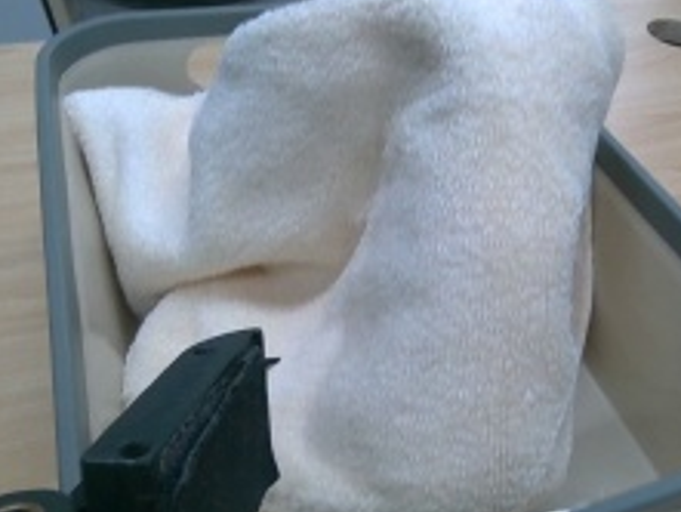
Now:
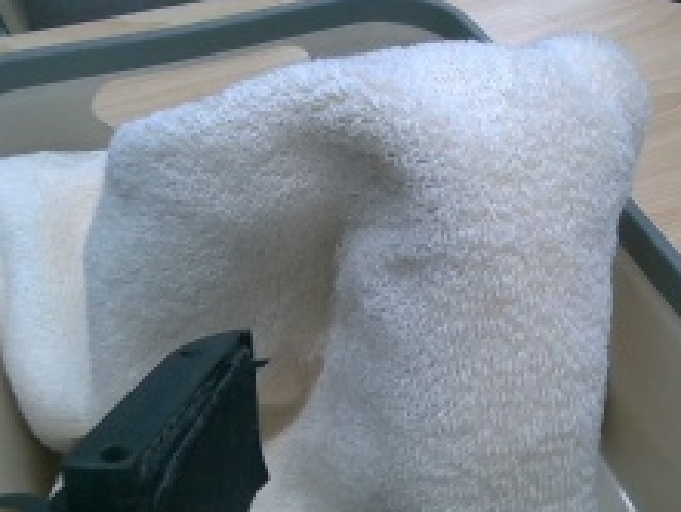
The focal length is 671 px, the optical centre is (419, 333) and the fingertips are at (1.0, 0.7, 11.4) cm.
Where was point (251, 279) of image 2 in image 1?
[321, 139]
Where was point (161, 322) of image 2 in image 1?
[250, 173]
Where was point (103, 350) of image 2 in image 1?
[203, 196]
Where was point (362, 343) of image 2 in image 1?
[402, 179]
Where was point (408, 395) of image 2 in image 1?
[435, 205]
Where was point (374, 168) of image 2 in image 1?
[420, 51]
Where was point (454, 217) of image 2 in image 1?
[475, 76]
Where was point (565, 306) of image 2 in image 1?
[551, 148]
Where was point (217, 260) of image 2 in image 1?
[299, 121]
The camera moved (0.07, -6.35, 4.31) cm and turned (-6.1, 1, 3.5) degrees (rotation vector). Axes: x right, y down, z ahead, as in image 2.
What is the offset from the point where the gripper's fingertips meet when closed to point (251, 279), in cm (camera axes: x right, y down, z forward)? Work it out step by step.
Same point in image 1: (321, 139)
Lens distortion: small
Corrected for the turn = (321, 139) rotated by (6.1, -1, -3.5) degrees = (291, 65)
Shift in y = 65 - 279 = -214 px
Pixels from centre = 65 - 333 = -268 px
Depth = (focal length * move down - pixels from centre * move ahead) / shift = (671 * (-6.35) - (-268) * 4.31) / (-214) = (-4260.85 - (-1155.08)) / (-214) = -3105.77 / (-214) = 14.5 cm
Right of the camera = (x - centre x) * depth / focal length = (251 - 419) * 14.5 / 671 = -3.6 cm
Down from the camera = (y - centre y) * depth / focal length = (279 - 333) * 14.5 / 671 = -1.2 cm
From the fingertips = (right, down, depth) - fingertips = (-3.6, -1.2, 14.5) - (1.0, 0.7, 11.4) = (-4.6, -1.9, 3.1) cm
Between the fingers? no
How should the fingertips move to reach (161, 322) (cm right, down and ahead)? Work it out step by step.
Same point in image 1: (250, 173)
Lens distortion: small
Corrected for the turn = (250, 173) rotated by (6.1, -1, -3.5) degrees = (220, 106)
Shift in y = 106 - 322 = -216 px
Pixels from centre = 106 - 333 = -227 px
Depth = (focal length * move down - pixels from centre * move ahead) / shift = (671 * (-6.35) - (-227) * 4.31) / (-216) = (-4260.85 - (-978.37)) / (-216) = -3282.48 / (-216) = 15.2 cm
Right of the camera = (x - centre x) * depth / focal length = (161 - 419) * 15.2 / 671 = -5.8 cm
Down from the camera = (y - centre y) * depth / focal length = (322 - 333) * 15.2 / 671 = -0.2 cm
From the fingertips = (right, down, depth) - fingertips = (-5.8, -0.2, 15.2) - (1.0, 0.7, 11.4) = (-6.8, -0.9, 3.8) cm
Between the fingers? no
